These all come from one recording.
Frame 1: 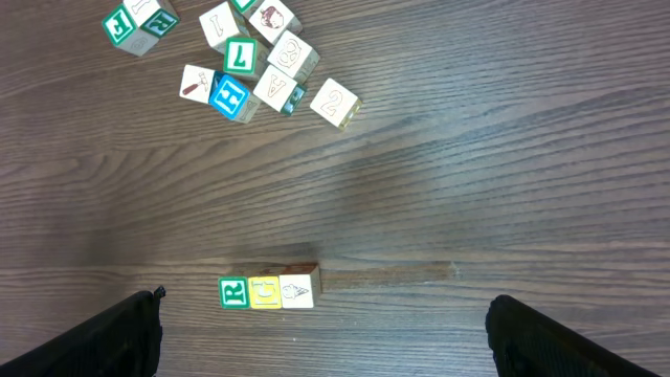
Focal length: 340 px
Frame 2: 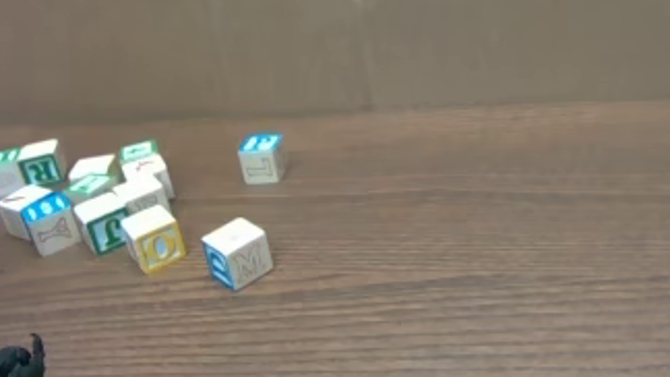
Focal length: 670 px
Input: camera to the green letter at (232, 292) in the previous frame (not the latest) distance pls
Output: 31.4 cm or so.
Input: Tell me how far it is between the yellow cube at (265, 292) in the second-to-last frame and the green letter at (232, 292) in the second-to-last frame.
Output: Straight line: 3.2 cm.
